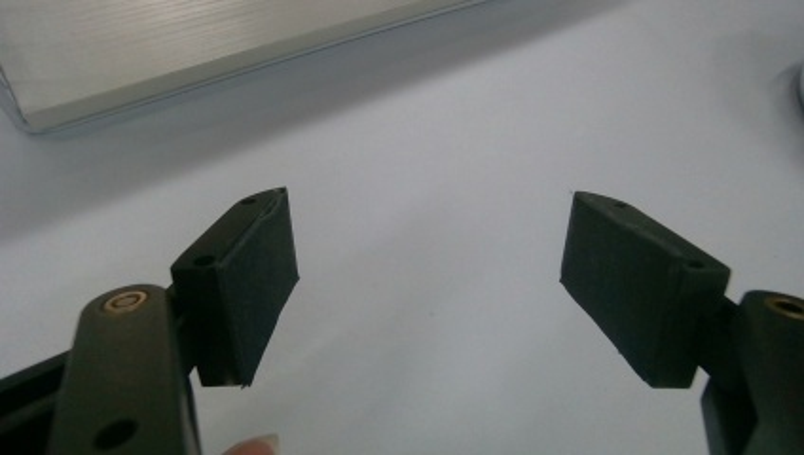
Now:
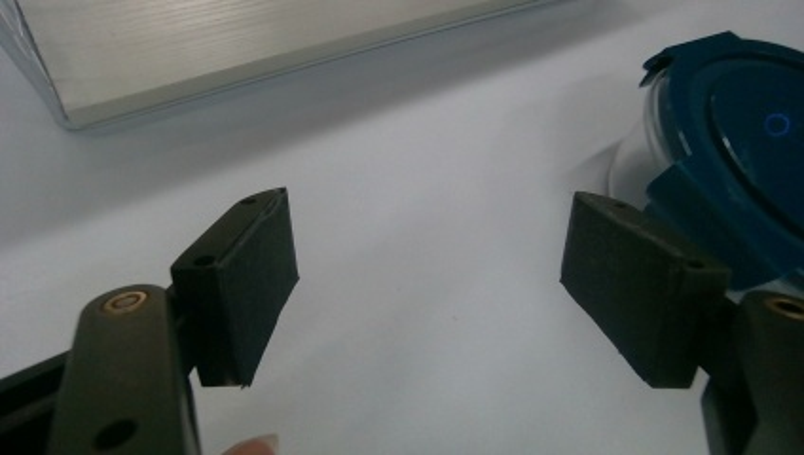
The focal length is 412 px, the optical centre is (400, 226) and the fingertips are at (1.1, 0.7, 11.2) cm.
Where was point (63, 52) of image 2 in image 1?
[21, 53]
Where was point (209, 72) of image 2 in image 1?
[175, 70]
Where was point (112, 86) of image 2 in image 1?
[74, 87]
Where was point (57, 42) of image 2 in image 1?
[15, 44]
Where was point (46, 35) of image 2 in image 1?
[4, 37]
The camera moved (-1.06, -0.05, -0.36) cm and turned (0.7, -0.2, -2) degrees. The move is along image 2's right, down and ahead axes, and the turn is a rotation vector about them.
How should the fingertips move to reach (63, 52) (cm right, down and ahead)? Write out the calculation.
Same point in image 1: (21, 53)
Lens distortion: small
Without the rotation = (21, 53) rotated by (-0.7, 0.2, 2) degrees = (32, 46)
Disparity in x = 32 - 63 = -31 px
Pixels from centre = 32 - 400 = -368 px
Depth = (focal length × move right - pixels from centre × move ahead) / disparity = (412 × (-1.06) - (-368) × (-0.36)) / (-31) = (-436.72 - 132.48) / (-31) = -569.2 / (-31) = 18.4 cm
Right of the camera ≈ -15.2 cm
Down from the camera ≈ -7.9 cm
From the fingertips = (right, down, depth) - fingertips = (-15.2, -7.9, 18.4) - (1.1, 0.7, 11.2) = (-16.3, -8.6, 7.2) cm
If I closed now, would that point be between the fingertips? no
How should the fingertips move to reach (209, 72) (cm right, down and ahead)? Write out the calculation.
Same point in image 1: (175, 70)
Lens distortion: small
Without the rotation = (175, 70) rotated by (-0.7, 0.2, 2) degrees = (183, 68)
Disparity in x = 183 - 209 = -26 px
Pixels from centre = 183 - 400 = -217 px
Depth = (focal length × move right - pixels from centre × move ahead) / disparity = (412 × (-1.06) - (-217) × (-0.36)) / (-26) = (-436.72 - 78.12) / (-26) = -514.84 / (-26) = 19.8 cm
Right of the camera = (x - centre x) × depth / focal length = (209 - 400) × 19.8 / 412 = -9.2 cm
Down from the camera = (y - centre y) × depth / focal length = (72 - 226) × 19.8 / 412 = -7.4 cm
From the fingertips = (right, down, depth) - fingertips = (-9.2, -7.4, 19.8) - (1.1, 0.7, 11.2) = (-10.3, -8.1, 8.6) cm
If I closed now, would that point be between the fingertips? no
